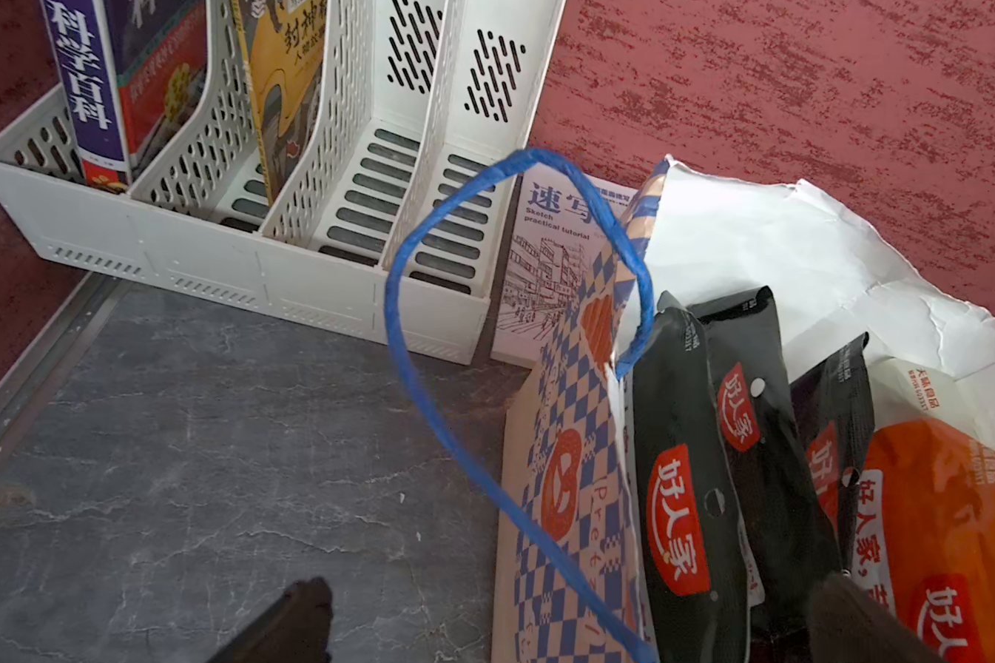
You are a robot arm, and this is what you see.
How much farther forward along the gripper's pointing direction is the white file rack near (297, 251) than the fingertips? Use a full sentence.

For the fingertips to be even with the white file rack near (297, 251), the arm must advance 262 millimetres.

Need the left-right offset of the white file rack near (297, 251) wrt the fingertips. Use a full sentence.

With respect to the gripper tips, the lateral displacement of the white file rack near (297, 251) is 187 millimetres left.

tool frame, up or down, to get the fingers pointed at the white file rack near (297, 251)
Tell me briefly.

It's down.

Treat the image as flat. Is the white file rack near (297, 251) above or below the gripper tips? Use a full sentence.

In the image, the white file rack near (297, 251) is above the gripper tips.

